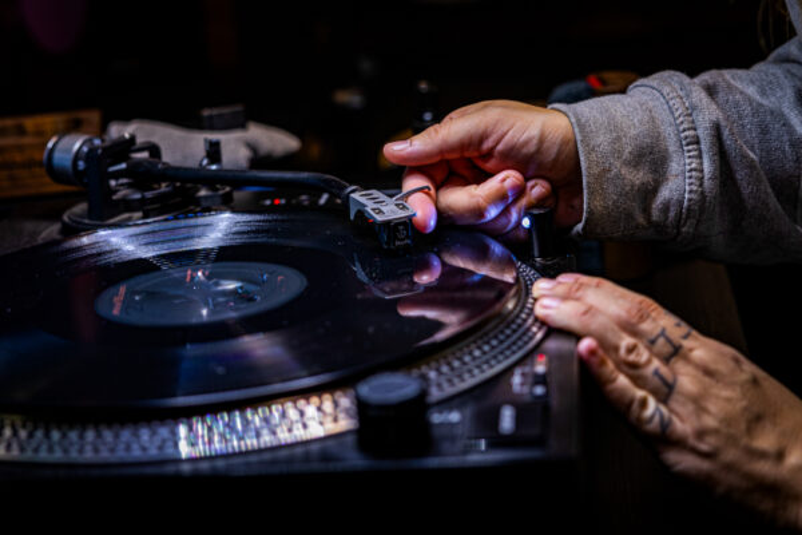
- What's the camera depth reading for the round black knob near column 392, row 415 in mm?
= 501
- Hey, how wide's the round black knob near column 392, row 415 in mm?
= 27
